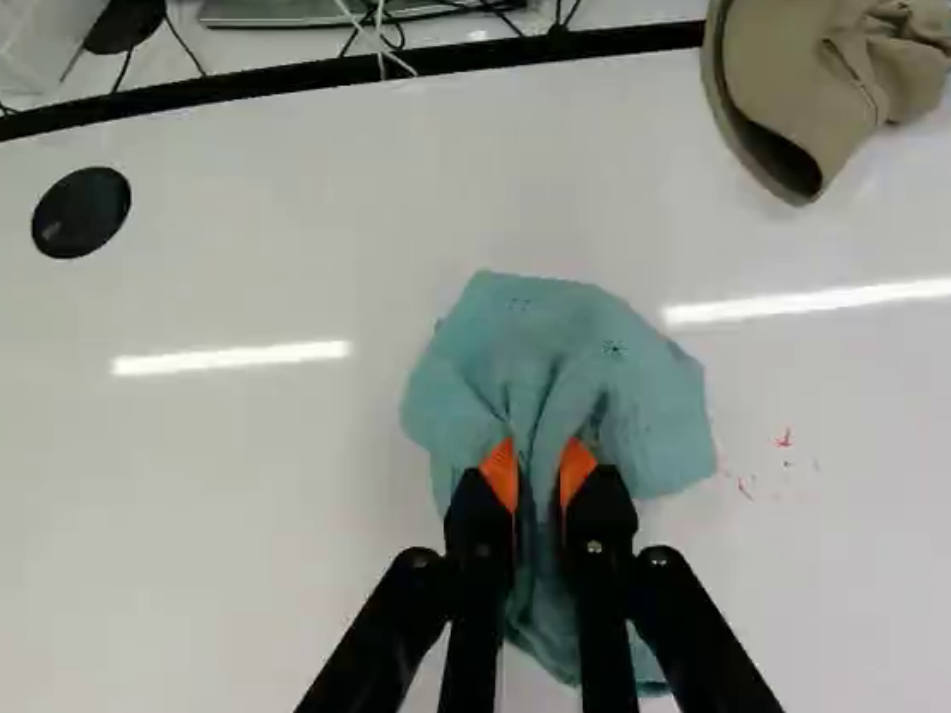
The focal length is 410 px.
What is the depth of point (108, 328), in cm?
30.1
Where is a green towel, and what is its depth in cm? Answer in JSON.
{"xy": [537, 360], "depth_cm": 17.6}
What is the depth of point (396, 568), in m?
0.12
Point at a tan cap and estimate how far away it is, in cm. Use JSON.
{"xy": [825, 50], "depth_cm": 33.5}
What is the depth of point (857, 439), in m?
0.28
